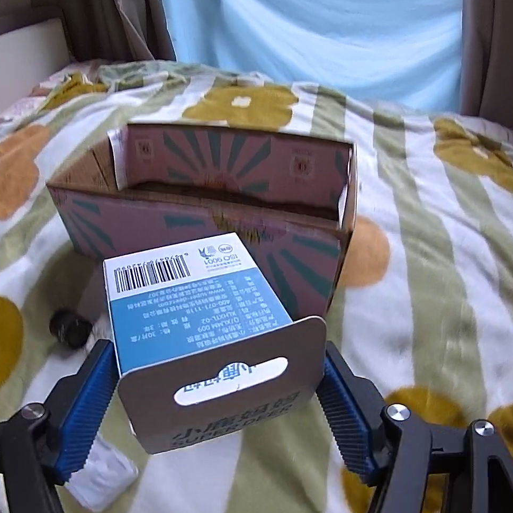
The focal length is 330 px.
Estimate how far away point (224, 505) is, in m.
0.186
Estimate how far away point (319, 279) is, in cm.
25.8
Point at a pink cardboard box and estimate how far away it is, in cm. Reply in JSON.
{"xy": [164, 183], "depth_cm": 46.9}
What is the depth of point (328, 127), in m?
0.587
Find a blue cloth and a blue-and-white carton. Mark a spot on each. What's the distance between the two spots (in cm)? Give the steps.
Blue cloth: at (361, 16), depth ≈ 74.4 cm
Blue-and-white carton: at (214, 358), depth ≈ 8.8 cm
Difference across the image ≈ 95.7 cm
Depth difference = 74.4 − 8.8 = 65.6 cm
Straight-line distance = √(difference across the image² + depth difference²) = √(95.7² + 65.6²) = 116.0 cm
